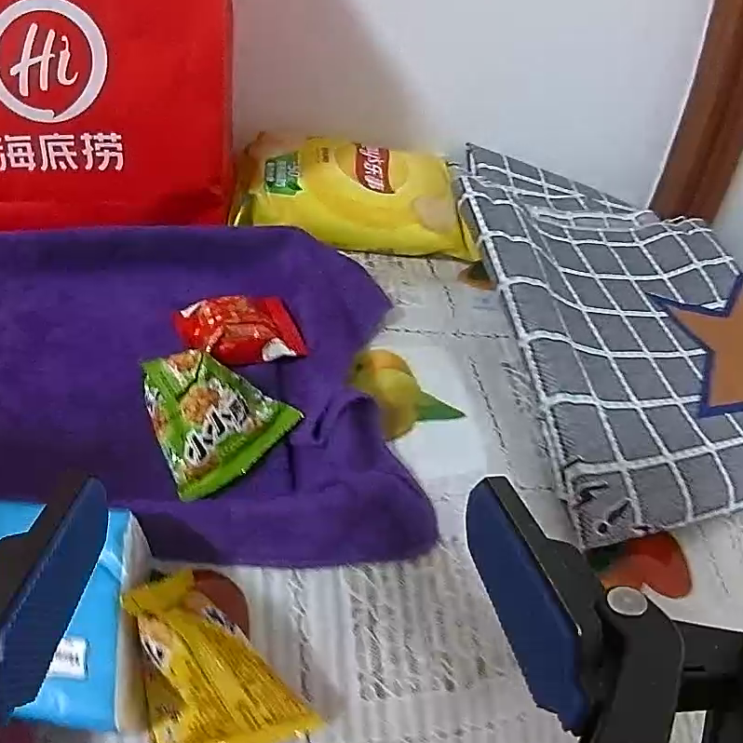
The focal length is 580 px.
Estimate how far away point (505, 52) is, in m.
0.426
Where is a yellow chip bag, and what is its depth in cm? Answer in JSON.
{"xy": [360, 196], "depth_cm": 40.6}
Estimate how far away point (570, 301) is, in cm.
35.9
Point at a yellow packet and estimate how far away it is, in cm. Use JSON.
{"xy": [216, 701], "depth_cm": 17.2}
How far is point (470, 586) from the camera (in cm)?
24.3
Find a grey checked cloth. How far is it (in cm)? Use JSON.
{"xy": [593, 276], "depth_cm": 39.4}
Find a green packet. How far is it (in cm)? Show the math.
Position in the image: (216, 424)
Edge pixels: (200, 351), (246, 471)
Apparent size = √((246 - 200)² + (471 - 351)²) = 129 px
Real size ≈ 6.3 cm
Depth = focal length × real size / apparent size = 580 × 6.3 / 129 = 28.3 cm
